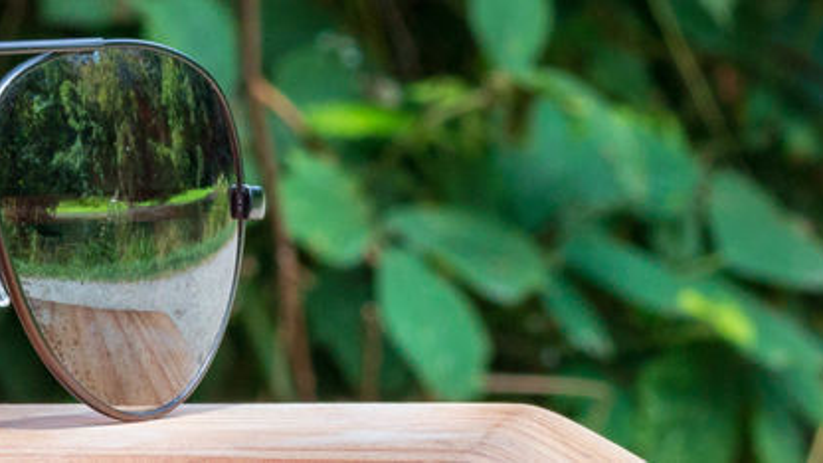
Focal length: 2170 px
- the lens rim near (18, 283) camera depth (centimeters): 31.0
